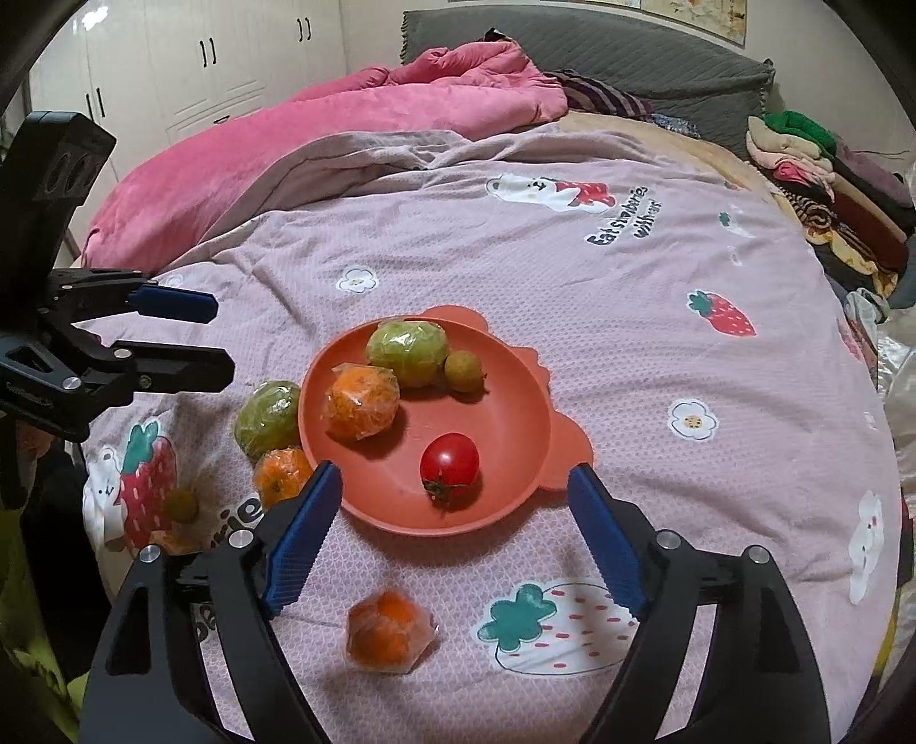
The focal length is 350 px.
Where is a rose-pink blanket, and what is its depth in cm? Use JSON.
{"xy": [343, 126], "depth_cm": 41.1}
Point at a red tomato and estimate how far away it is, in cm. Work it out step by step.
Pixel: (450, 464)
Edges: (422, 481), (478, 451)
Apparent span = √((478 - 422)² + (481 - 451)²) = 64 px
Real span ≈ 3.0 cm
Distance from the camera = focal length · real span / apparent span = 350 · 3.0 / 64 = 16.4 cm
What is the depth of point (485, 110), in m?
0.564
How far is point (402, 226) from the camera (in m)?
0.331
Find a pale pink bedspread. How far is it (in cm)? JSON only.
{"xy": [572, 285], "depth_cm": 26.9}
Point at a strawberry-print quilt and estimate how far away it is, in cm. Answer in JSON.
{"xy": [515, 274], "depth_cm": 27.9}
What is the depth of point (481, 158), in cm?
46.6
